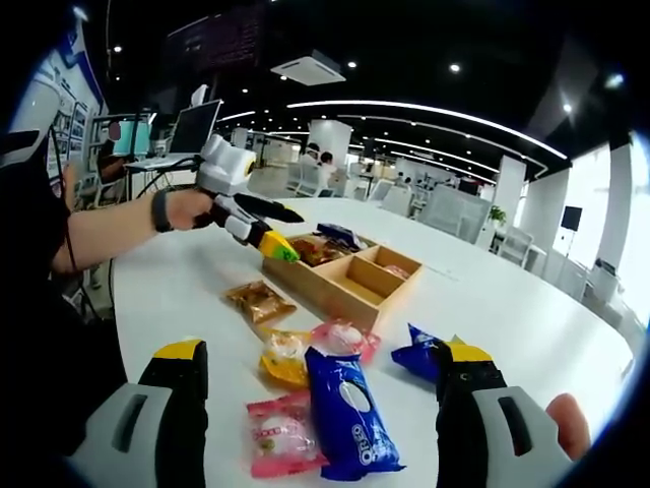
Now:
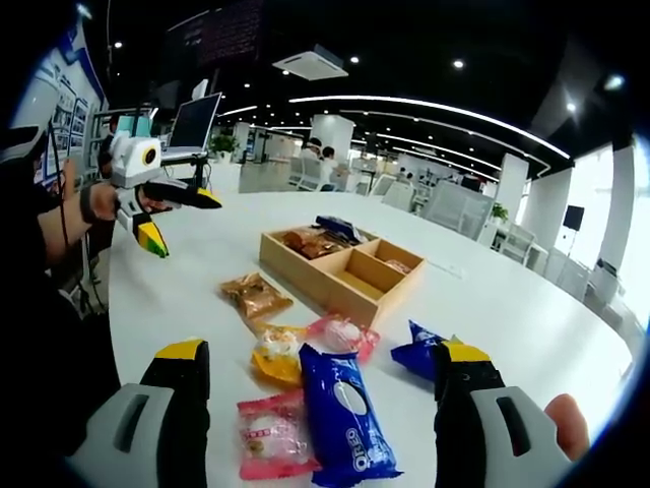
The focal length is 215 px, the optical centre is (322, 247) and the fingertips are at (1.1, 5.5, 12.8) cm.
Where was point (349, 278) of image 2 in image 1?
[351, 284]
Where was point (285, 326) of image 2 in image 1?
[290, 330]
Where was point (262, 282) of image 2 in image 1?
[266, 288]
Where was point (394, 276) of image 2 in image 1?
[394, 281]
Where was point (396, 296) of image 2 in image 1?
[396, 300]
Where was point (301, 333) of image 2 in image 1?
[305, 338]
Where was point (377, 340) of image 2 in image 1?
[378, 342]
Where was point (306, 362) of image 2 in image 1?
[312, 364]
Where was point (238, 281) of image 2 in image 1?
[242, 287]
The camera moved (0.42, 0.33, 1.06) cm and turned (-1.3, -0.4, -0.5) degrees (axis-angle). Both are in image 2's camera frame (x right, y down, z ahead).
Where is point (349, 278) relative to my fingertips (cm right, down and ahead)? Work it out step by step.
Match in image 1: (351, 284)
Lens distortion: small
With the camera's turn undone = (351, 284) rotated by (1.3, 0.4, 0.5) degrees = (352, 279)
Disparity in x = 352 - 349 = 3 px, too small to triangulate
Depth by eye: about 32.9 cm
Right of the camera = (x - centre x) * depth / focal length = (349 - 322) * 32.9 / 215 = 4.1 cm
Down from the camera = (y - centre y) * depth / focal length = (278 - 247) * 32.9 / 215 = 4.7 cm
From the fingertips = (right, down, depth) - fingertips = (4.1, 4.7, 32.9) - (1.1, 5.5, 12.8) = (3.0, -0.8, 20.1) cm
Is that point where the fingertips would close? no
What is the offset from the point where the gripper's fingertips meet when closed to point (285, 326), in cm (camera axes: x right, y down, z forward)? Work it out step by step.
Match in image 1: (290, 330)
Lens distortion: small
With the camera's turn undone = (290, 330) rotated by (1.3, 0.4, 0.5) degrees = (291, 324)
Disparity in x = 291 - 285 = 6 px, too small to triangulate
Depth by eye: about 21.6 cm
Right of the camera: about -4.0 cm
Down from the camera: about 8.4 cm
From the fingertips = (right, down, depth) - fingertips = (-4.0, 8.4, 21.6) - (1.1, 5.5, 12.8) = (-5.1, 2.9, 8.8) cm
Is that point where the fingertips would close? no
